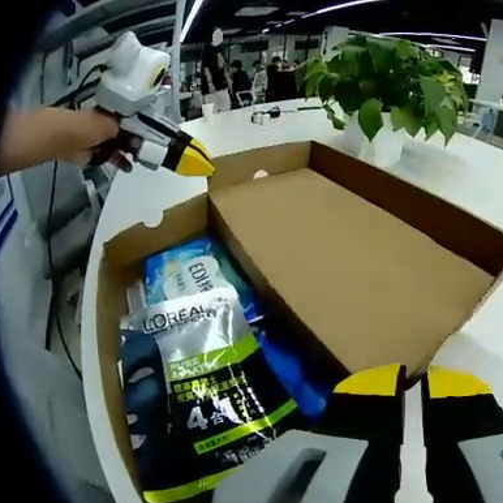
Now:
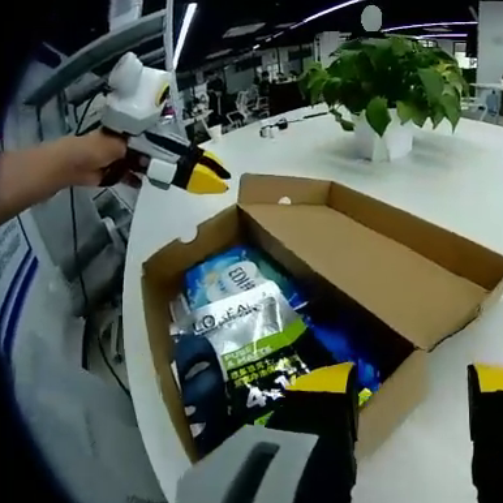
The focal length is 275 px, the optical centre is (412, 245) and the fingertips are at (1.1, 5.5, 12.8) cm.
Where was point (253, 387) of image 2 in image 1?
[195, 406]
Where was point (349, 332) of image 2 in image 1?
[302, 359]
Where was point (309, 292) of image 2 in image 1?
[265, 305]
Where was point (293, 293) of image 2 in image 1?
[250, 303]
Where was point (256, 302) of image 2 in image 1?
[210, 308]
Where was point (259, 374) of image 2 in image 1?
[203, 392]
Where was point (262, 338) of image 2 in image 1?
[211, 350]
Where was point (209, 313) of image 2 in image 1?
[161, 311]
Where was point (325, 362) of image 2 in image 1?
[272, 390]
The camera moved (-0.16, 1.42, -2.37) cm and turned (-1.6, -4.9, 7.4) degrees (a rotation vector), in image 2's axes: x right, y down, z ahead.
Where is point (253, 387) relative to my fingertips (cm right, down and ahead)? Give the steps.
Same point in image 1: (195, 406)
Lens distortion: too large to triangulate
Estimated depth ≈ 13.8 cm
Right of the camera ≈ -10.2 cm
Down from the camera ≈ 9.1 cm
Offset = (right, down, depth) − fingertips = (-10.2, 9.1, 13.8) − (1.1, 5.5, 12.8) = (-11.3, 3.6, 1.0) cm
Would closing now pinch that exact spot? no
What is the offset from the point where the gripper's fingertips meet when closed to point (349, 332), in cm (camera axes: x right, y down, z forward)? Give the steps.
Same point in image 1: (302, 359)
Lens distortion: too large to triangulate
Estimated depth ≈ 19.3 cm
Right of the camera ≈ -4.6 cm
Down from the camera ≈ 6.5 cm
Offset = (right, down, depth) − fingertips = (-4.6, 6.5, 19.3) − (1.1, 5.5, 12.8) = (-5.7, 1.0, 6.5) cm
Would closing now pinch that exact spot? no
